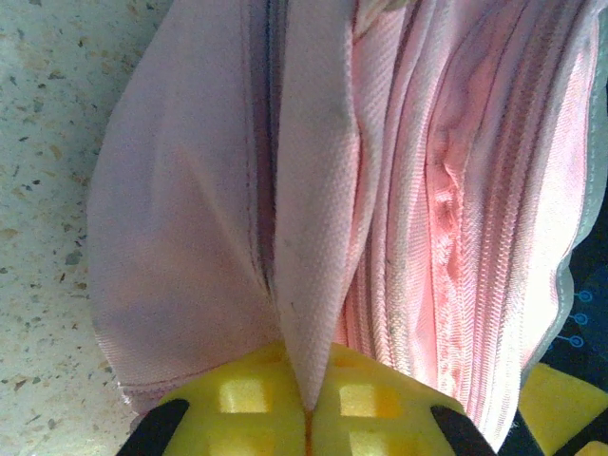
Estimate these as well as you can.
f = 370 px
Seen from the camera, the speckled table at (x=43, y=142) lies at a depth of 10.5 cm.
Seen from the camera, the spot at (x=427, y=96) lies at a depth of 9.8 cm.
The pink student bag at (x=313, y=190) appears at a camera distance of 7.4 cm.
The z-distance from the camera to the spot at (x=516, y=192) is 10.8 cm.
